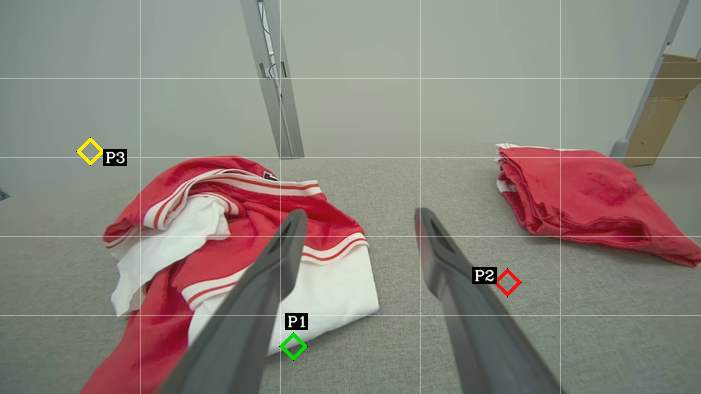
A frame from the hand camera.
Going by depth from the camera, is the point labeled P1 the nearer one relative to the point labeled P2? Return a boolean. True
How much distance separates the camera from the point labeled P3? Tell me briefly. Estimated at 31.0 in.
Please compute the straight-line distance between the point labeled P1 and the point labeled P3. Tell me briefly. Close to 38.6 in.
